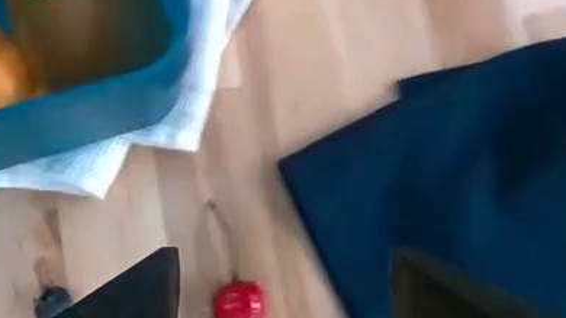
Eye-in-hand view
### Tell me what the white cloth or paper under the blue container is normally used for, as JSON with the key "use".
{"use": "wiping or covering surfaces"}

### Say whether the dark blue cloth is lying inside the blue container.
No, the dark blue cloth is lying on the wooden surface, apart from the container.

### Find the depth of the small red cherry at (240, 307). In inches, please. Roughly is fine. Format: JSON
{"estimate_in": 7}

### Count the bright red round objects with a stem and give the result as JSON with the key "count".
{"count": 1}

